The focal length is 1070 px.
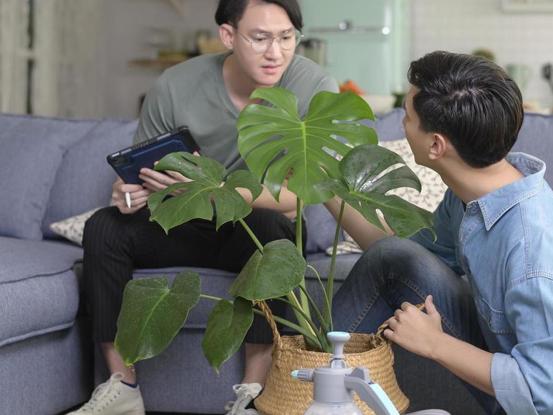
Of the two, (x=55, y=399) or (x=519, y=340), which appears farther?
(x=55, y=399)

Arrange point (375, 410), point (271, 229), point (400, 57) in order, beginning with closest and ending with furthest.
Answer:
point (375, 410) → point (271, 229) → point (400, 57)

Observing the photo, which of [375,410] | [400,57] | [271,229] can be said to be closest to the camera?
[375,410]

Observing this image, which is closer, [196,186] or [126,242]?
[196,186]

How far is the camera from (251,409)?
8.28 ft

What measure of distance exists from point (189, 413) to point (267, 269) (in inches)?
38.1

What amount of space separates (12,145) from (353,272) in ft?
4.77

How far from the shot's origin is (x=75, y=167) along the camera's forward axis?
134 inches

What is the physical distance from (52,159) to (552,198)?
175 cm

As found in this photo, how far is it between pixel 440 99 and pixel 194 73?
3.30 ft

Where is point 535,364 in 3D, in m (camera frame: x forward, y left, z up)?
(2.01, -0.49, -0.30)

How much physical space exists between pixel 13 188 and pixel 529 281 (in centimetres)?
181

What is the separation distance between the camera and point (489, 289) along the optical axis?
7.03 feet

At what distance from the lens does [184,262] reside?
9.30ft

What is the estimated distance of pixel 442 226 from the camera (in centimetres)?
246

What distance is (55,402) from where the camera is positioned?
2802 millimetres

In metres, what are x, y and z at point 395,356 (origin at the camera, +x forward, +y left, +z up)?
(2.71, -0.30, -0.38)

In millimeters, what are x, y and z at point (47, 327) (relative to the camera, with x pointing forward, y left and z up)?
(2710, 571, -300)

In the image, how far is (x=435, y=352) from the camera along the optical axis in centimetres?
209

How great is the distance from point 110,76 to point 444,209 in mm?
6228

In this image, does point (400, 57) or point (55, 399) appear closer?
point (55, 399)

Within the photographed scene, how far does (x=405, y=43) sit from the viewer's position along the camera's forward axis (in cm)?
750

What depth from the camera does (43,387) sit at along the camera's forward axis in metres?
2.75
